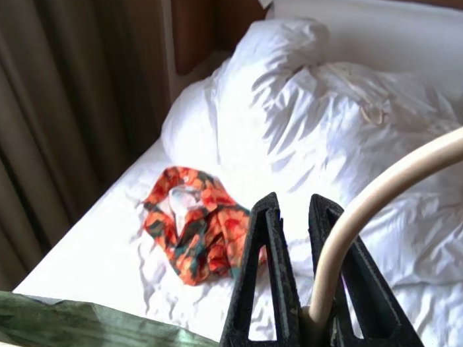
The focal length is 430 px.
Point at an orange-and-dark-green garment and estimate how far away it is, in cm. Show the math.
Location: (202, 250)
Edge pixels: (167, 255), (228, 195)
Size in pixels = sqrt((228 - 167)^2 + (255 - 195)^2) = 86 px
True size: about 22.6 cm
Depth = focal length * true size / size in pixels = 430 * 22.6 / 86 = 113.0 cm
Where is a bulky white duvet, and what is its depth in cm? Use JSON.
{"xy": [293, 125], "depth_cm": 101.7}
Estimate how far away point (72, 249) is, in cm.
114.3
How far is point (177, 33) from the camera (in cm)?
150.3
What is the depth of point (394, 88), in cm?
120.8
